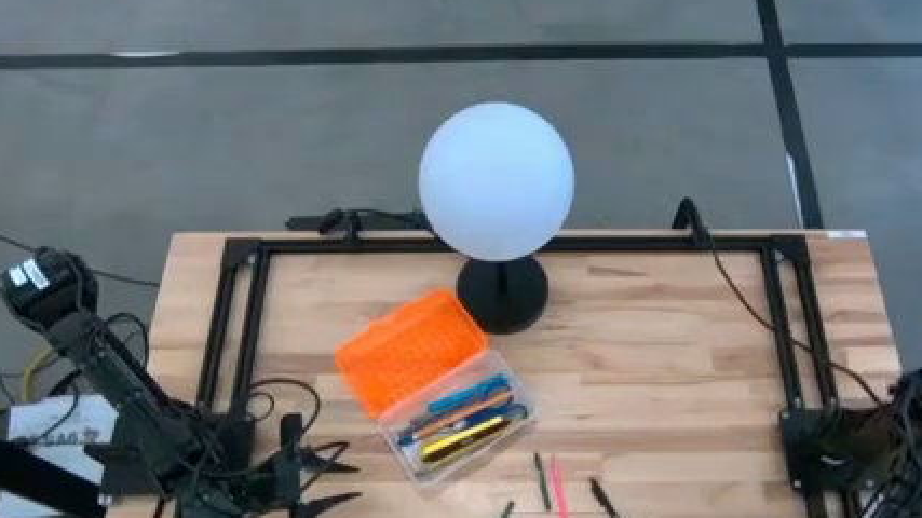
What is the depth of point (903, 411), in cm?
65.3
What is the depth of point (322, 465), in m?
0.91
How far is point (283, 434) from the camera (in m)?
0.90
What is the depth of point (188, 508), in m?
0.77
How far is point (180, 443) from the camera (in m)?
0.83
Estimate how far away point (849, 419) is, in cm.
88.2
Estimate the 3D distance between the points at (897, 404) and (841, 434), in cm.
21.2
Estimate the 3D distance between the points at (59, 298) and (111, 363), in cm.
9.9
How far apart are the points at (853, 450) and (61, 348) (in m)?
0.95
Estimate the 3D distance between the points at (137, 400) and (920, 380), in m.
0.84
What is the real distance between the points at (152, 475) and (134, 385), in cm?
11.3
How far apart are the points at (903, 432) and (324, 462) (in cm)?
67.4
